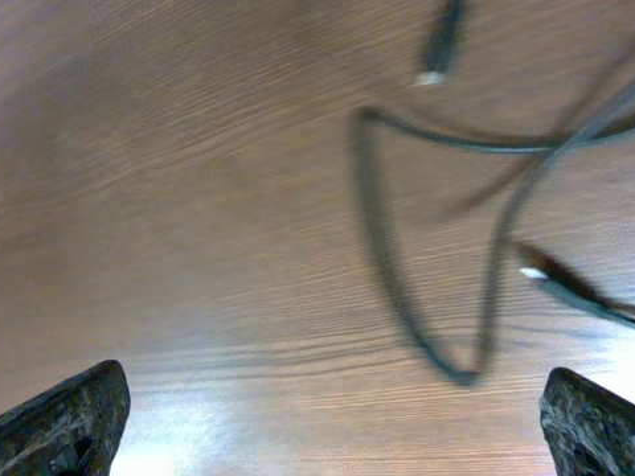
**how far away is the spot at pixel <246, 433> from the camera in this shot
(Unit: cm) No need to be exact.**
35 centimeters

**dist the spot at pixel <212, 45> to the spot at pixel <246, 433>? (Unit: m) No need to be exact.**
0.29 meters

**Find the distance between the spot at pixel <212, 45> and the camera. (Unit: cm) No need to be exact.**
29 centimeters

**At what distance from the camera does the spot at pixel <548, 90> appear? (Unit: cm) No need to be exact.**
22 centimeters

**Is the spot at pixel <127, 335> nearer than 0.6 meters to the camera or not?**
yep

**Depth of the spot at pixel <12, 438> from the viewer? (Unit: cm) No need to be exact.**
6 centimeters

